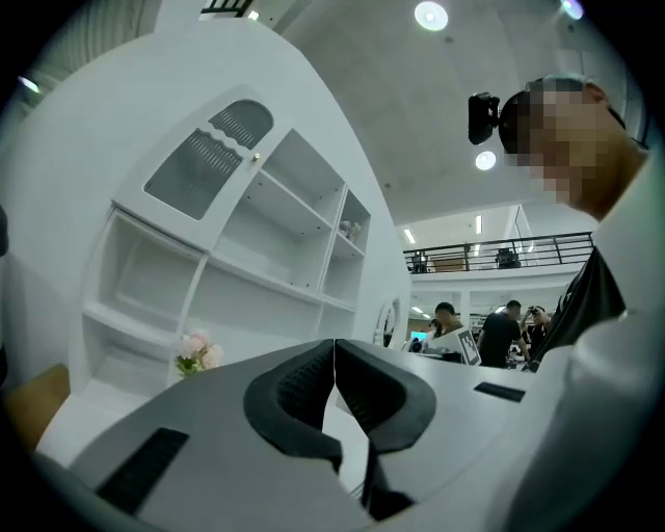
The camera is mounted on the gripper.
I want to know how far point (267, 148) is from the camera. Its depth is about 47.5 cm.
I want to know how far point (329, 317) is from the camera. Its depth is about 92.7 cm.
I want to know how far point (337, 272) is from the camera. Its depth is about 100.3 cm.
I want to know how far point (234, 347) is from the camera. Its depth is about 58.5 cm.
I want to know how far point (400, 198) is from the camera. Its depth is about 517.7 cm.
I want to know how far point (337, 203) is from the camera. Its depth is about 79.1 cm.
